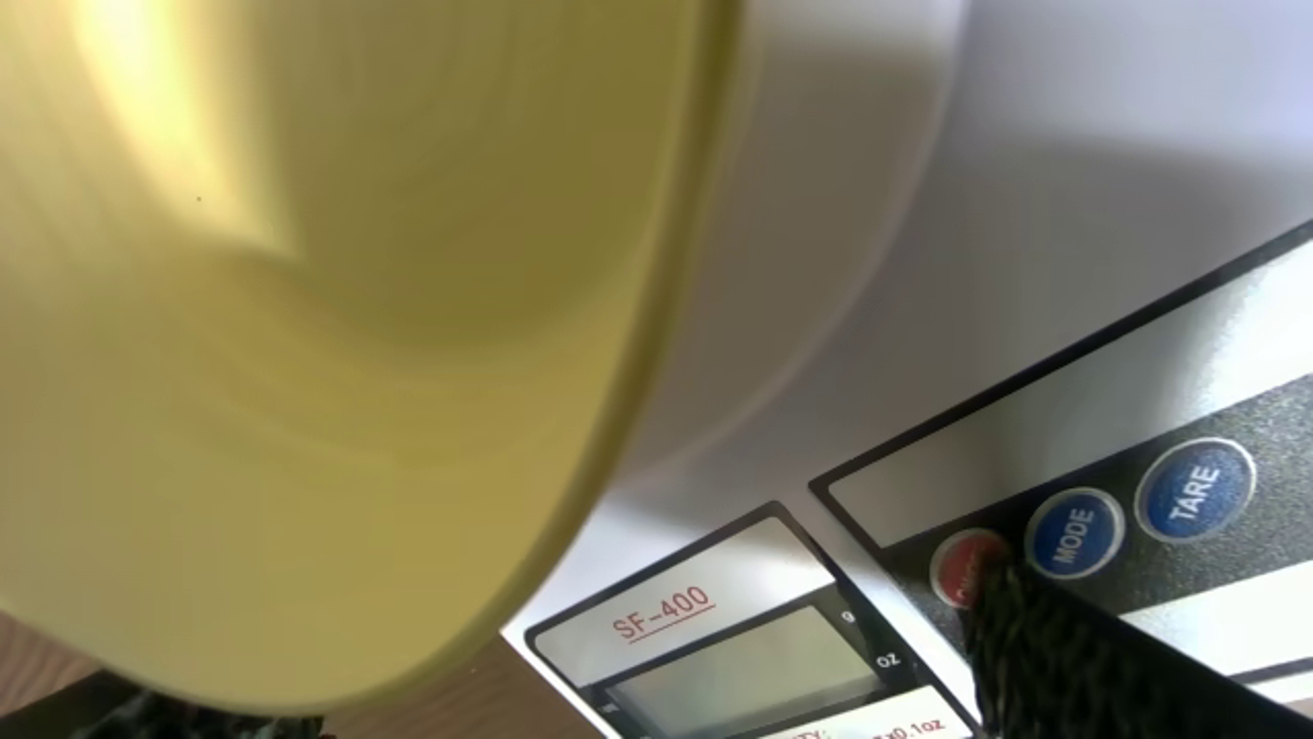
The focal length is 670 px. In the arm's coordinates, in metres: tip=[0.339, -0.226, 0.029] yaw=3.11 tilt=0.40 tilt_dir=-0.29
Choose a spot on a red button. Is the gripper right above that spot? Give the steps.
Red button: pixel (963, 563)
Going straight down, the gripper lands at: (693, 545)
Offset right in the picture ≈ 0.041 m
Offset up in the picture ≈ 0.006 m (measured in the arm's xy plane; from this camera angle, the point appears below the landing spot)
Picture right, in the arm's axes = (cos(yaw), sin(yaw)) = (cos(3.11), sin(3.11)) = (-1.000, 0.032)
Picture up, in the arm's axes = (-sin(yaw), cos(yaw)) = (-0.032, -1.000)
Move = offset right × picture right + offset up × picture up = 0.041 × (-1.000, 0.032) + 0.006 × (-0.032, -1.000) = (-0.041, -0.005) m
Goal = tip + move = (0.339, -0.226) + (-0.041, -0.005) = (0.298, -0.231) m
Distance to move = √((-0.041)² + (-0.005)²) = 0.041 m
Lined up (within 0.02 m)? 0.041 ≥ 0.02, so no
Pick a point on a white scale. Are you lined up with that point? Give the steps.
White scale: pixel (987, 245)
Going straight down, the gripper lands at: (693, 545)
Offset right in the picture ≈ 0.036 m
Offset up in the picture ≈ 0.051 m
Picture right, in the arm's axes = (cos(yaw), sin(yaw)) = (cos(3.11), sin(3.11)) = (-1.000, 0.032)
Picture up, in the arm's axes = (-sin(yaw), cos(yaw)) = (-0.032, -1.000)
Move = offset right × picture right + offset up × picture up = 0.036 × (-1.000, 0.032) + 0.051 × (-0.032, -1.000) = (-0.038, -0.050) m
Goal = tip + move = (0.339, -0.226) + (-0.038, -0.050) = (0.301, -0.276) m
Distance to move = √((-0.038)² + (-0.050)²) = 0.063 m
Lined up (within 0.02 m)? 0.063 ≥ 0.02, so no
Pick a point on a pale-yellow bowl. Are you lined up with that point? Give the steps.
Pale-yellow bowl: pixel (308, 308)
Going straight down, the gripper lands at: (693, 545)
Offset right in the picture ≈ -0.052 m
Offset up in the picture ≈ 0.038 m
Picture right, in the arm's axes = (cos(yaw), sin(yaw)) = (cos(3.11), sin(3.11)) = (-1.000, 0.032)
Picture up, in the arm's axes = (-sin(yaw), cos(yaw)) = (-0.032, -1.000)
Move = offset right × picture right + offset up × picture up = -0.052 × (-1.000, 0.032) + 0.038 × (-0.032, -1.000) = (0.051, -0.040) m
Goal = tip + move = (0.339, -0.226) + (0.051, -0.040) = (0.390, -0.266) m
Distance to move = √(0.051² + (-0.040)²) = 0.065 m
Lined up (within 0.02 m)? 0.065 ≥ 0.02, so no
